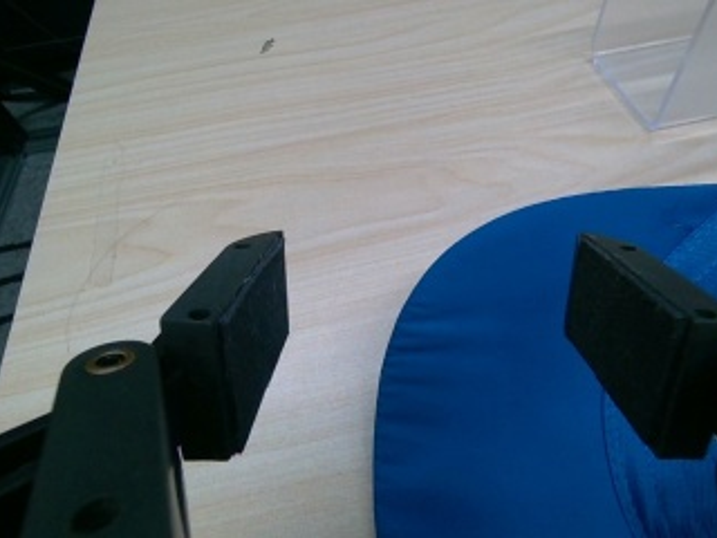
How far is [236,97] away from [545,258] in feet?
0.647

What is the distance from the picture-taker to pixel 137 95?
0.920 feet

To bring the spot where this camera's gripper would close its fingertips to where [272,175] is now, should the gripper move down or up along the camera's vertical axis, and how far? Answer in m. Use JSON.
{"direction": "up", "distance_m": 0.039}

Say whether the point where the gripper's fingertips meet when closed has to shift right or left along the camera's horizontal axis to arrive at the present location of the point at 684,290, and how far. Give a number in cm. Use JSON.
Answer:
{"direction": "right", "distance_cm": 4.0}

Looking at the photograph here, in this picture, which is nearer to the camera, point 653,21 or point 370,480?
point 370,480

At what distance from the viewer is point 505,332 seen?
5.74 inches

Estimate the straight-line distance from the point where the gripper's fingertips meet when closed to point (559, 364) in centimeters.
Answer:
7.0

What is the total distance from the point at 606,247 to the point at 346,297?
111 millimetres

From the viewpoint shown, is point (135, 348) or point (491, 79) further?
point (491, 79)

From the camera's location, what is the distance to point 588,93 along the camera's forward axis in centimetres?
24.0

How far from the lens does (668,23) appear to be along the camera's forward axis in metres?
0.244

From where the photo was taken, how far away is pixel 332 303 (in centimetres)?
18.7

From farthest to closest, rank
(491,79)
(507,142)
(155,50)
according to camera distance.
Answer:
(155,50) → (491,79) → (507,142)

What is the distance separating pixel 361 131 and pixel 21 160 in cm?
152.0

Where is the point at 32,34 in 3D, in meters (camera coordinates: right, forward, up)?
(-0.838, 1.323, 0.605)

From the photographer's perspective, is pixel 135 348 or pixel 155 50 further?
pixel 155 50

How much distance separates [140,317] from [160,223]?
0.048 m

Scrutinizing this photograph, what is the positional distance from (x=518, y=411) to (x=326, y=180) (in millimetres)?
133

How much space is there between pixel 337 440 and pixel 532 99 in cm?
19.0

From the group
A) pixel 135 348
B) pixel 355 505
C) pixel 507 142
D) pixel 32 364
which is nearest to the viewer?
pixel 135 348

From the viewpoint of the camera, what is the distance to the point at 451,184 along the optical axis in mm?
214

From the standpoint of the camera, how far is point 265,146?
0.244 metres

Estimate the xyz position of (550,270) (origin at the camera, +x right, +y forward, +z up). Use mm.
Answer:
(58, 144, 0)

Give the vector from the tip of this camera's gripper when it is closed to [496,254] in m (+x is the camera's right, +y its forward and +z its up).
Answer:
(0.028, 0.037, 0.000)

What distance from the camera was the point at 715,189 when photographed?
14.0 cm

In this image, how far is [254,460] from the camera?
0.519 feet

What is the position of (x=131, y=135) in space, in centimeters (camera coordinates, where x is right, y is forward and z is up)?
(-11.6, 26.0, 6.9)
